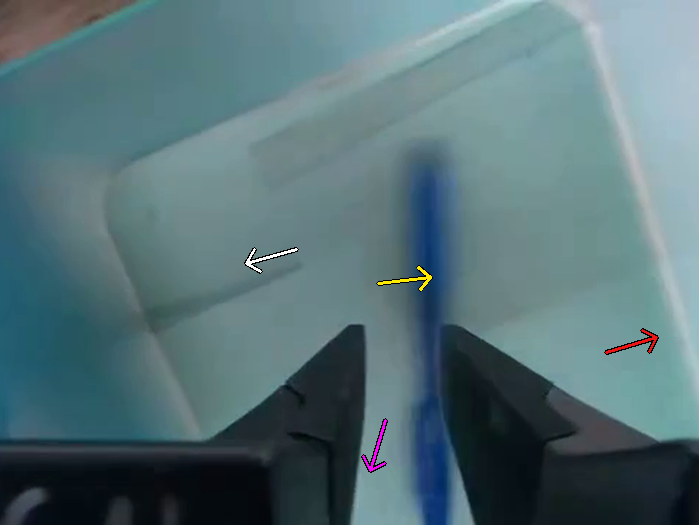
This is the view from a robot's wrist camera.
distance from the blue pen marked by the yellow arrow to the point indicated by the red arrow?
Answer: about 0.077 m
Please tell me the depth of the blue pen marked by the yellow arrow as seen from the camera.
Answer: about 0.159 m
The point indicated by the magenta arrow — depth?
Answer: about 0.175 m
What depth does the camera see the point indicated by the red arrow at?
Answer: about 0.151 m
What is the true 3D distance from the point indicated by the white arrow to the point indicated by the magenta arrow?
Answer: about 0.089 m
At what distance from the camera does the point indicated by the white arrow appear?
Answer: about 0.167 m
